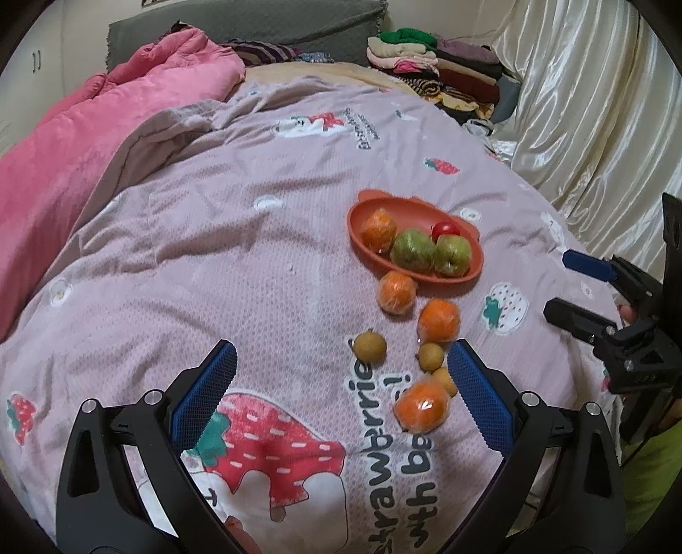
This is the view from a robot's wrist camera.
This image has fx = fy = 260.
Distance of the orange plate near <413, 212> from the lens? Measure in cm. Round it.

The orange plate near <413, 212> sits about 31cm away.

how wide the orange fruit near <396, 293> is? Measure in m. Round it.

Probably around 0.03m.

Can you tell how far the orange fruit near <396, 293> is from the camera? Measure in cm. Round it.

21cm.

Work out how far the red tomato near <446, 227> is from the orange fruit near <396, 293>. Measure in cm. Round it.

About 13cm apart.

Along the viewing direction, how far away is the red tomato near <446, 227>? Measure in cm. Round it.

28cm, roughly.

